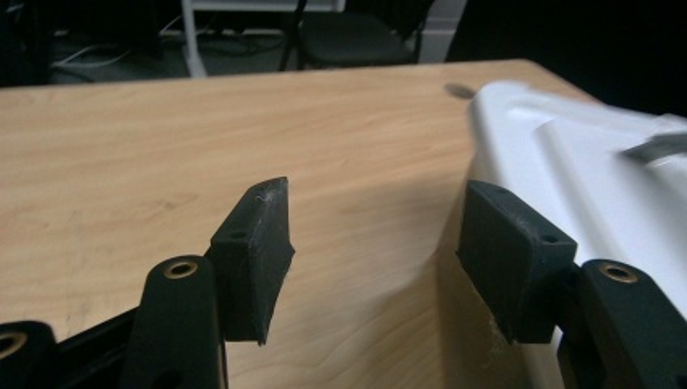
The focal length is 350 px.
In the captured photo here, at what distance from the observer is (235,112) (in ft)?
1.25

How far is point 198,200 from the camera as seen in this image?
0.28 metres

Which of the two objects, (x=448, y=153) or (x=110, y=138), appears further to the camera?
(x=448, y=153)

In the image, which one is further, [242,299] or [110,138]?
[110,138]

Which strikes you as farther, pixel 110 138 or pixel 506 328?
pixel 110 138

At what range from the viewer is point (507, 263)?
0.264 feet

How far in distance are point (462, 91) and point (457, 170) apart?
199 millimetres

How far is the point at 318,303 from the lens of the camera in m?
0.24

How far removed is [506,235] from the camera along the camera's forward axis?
3.20 inches

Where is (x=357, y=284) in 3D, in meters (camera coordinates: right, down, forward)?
(0.010, 0.064, 0.253)

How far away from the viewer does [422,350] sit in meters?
0.23

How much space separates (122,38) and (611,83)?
1.78 metres

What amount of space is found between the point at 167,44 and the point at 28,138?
182.7cm

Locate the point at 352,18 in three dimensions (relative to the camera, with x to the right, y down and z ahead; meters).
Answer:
(0.031, -0.623, 1.239)

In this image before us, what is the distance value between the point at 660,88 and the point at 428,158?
77.2 centimetres

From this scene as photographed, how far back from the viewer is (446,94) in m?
0.50

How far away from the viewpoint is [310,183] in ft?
1.05

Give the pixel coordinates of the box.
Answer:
[598,187]
